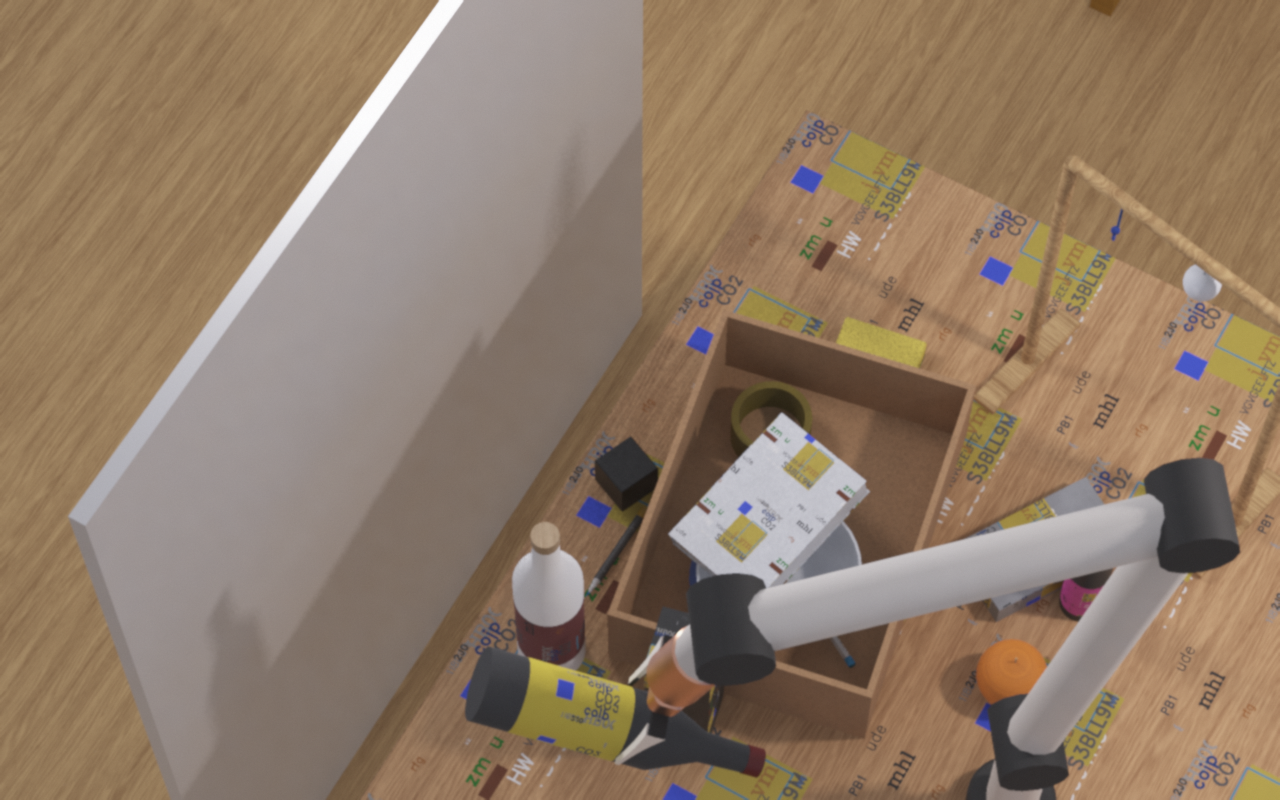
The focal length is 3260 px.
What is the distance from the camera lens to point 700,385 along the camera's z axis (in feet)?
12.03

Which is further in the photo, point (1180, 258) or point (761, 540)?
point (1180, 258)

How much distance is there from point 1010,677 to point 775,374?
0.47 meters

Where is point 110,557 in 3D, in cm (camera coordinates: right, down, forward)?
(-52.5, 15.6, 323.0)

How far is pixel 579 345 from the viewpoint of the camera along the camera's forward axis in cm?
446.8

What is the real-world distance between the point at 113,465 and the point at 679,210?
1.75 m

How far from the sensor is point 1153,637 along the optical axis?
143.96 inches

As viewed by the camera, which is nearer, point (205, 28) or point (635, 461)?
point (635, 461)

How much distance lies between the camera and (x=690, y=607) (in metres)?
2.98

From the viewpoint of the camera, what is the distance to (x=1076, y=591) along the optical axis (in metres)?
3.60

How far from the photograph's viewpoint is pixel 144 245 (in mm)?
4755

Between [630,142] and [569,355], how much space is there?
356mm

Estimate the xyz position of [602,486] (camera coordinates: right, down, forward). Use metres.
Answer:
(-0.043, 0.099, 3.735)

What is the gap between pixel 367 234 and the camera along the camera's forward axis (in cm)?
347.7

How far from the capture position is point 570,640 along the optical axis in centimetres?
355.2

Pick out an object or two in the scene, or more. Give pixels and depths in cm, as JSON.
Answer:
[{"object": "cube", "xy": [626, 473], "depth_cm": 369.2}]

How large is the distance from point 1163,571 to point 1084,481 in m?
0.75

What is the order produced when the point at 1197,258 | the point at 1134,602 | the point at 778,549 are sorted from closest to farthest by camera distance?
1. the point at 1134,602
2. the point at 1197,258
3. the point at 778,549
